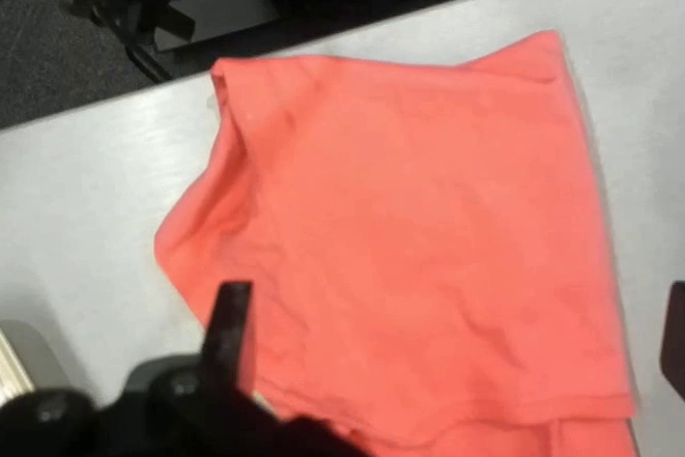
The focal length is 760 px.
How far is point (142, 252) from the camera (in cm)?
48.5
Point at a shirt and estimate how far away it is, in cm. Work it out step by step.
Position in the image: (409, 207)
Edge pixels: (175, 288), (611, 251)
Span in the image = sqrt((611 - 175)**2 + (288 - 251)**2) = 438 px
True span ~ 25.7 cm
Depth = focal length * true span / span in the image = 760 * 25.7 / 438 = 44.6 cm
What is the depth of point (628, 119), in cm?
44.4
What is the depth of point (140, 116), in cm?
47.6
